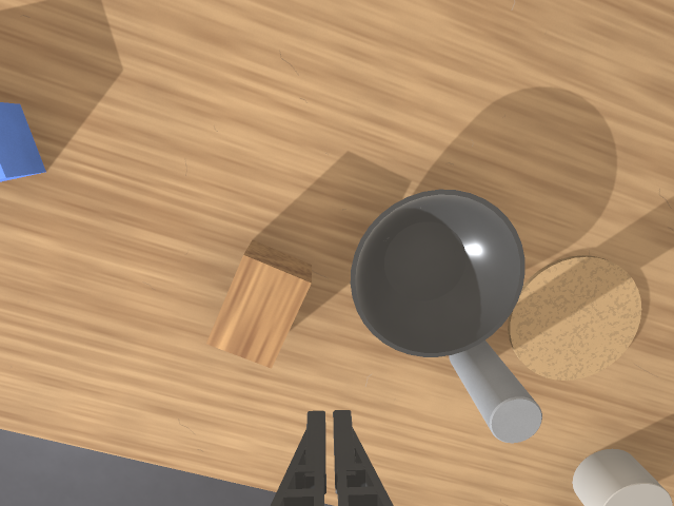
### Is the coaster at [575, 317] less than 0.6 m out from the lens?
yes

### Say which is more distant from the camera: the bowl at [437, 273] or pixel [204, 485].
pixel [204, 485]

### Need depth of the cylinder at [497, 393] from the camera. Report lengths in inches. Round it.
10 in

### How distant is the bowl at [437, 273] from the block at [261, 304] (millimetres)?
121 mm

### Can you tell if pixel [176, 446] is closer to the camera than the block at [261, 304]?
no

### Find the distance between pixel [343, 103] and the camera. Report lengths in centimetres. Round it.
27 cm

